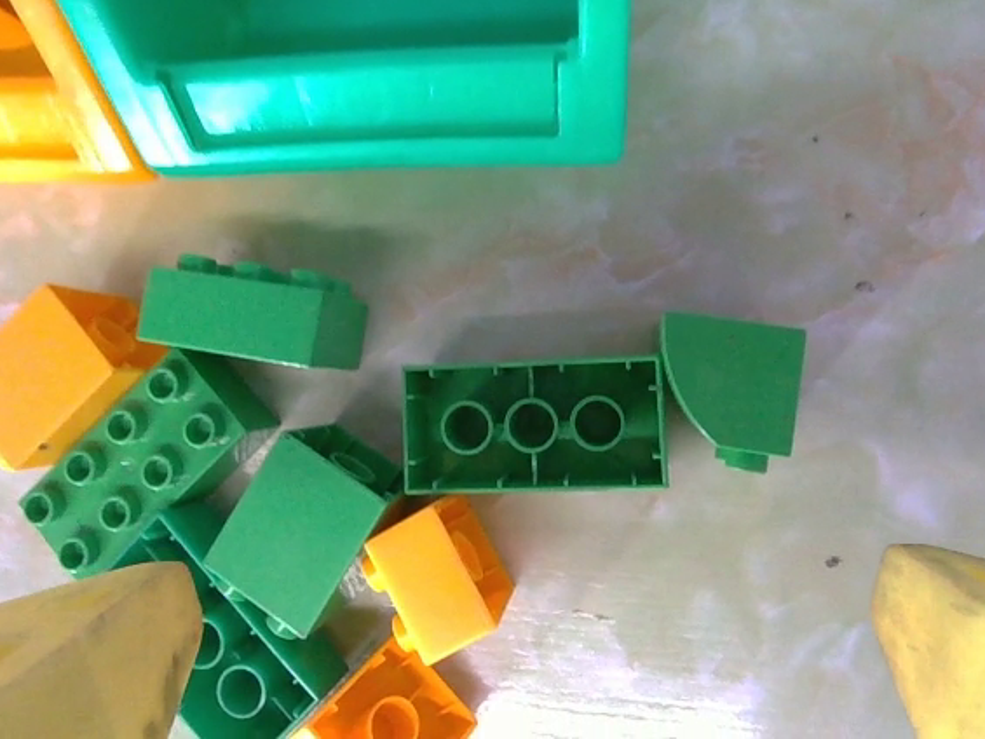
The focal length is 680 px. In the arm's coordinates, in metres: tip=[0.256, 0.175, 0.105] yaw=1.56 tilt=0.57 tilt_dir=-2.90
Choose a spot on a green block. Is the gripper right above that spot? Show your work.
Green block: at (529, 424)
Spot straight below the gripper: (586, 496)
Error right in the image ≈ -0.012 m
Error up in the image ≈ 0.020 m
Image right, in the arm's axes = (cos(yaw), sin(yaw)) = (cos(1.56), sin(1.56)) = (0.011, 1.000)
Image up, in the arm's axes = (-sin(yaw), cos(yaw)) = (-1.000, 0.011)
Move = error right × image right + error up × image up = -0.012 × (0.011, 1.000) + 0.020 × (-1.000, 0.011) = (-0.020, -0.012) m
New position = tip + move = (0.256, 0.175) + (-0.020, -0.012) = (0.236, 0.163) m
Distance to move = √((-0.020)² + (-0.012)²) = 0.023 m
Lined up (within 0.02 m)? 0.023 ≥ 0.02, so no
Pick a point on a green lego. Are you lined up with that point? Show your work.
Green lego: at (192, 420)
Spot straight below the gripper: (586, 496)
Error right in the image ≈ -0.100 m
Error up in the image ≈ 0.022 m
Image right, in the arm's axes = (cos(yaw), sin(yaw)) = (cos(1.56), sin(1.56)) = (0.011, 1.000)
Image up, in the arm's axes = (-sin(yaw), cos(yaw)) = (-1.000, 0.011)
Move = error right × image right + error up × image up = -0.100 × (0.011, 1.000) + 0.022 × (-1.000, 0.011) = (-0.023, -0.100) m
New position = tip + move = (0.256, 0.175) + (-0.023, -0.100) = (0.233, 0.075) m
Distance to move = √((-0.023)² + (-0.100)²) = 0.103 m
Lined up (within 0.02 m)? 0.103 ≥ 0.02, so no
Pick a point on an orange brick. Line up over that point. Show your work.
Orange brick: at (68, 354)
Spot straight below the gripper: (586, 496)
Error right in the image ≈ -0.128 m
Error up in the image ≈ 0.040 m
Image right, in the arm's axes = (cos(yaw), sin(yaw)) = (cos(1.56), sin(1.56)) = (0.011, 1.000)
Image up, in the arm's axes = (-sin(yaw), cos(yaw)) = (-1.000, 0.011)
Move = error right × image right + error up × image up = -0.128 × (0.011, 1.000) + 0.040 × (-1.000, 0.011) = (-0.041, -0.128) m
New position = tip + move = (0.256, 0.175) + (-0.041, -0.128) = (0.215, 0.047) m
Distance to move = √((-0.041)² + (-0.128)²) = 0.134 m
Lined up before moving (within 0.02 m)? 0.134 ≥ 0.02, so no
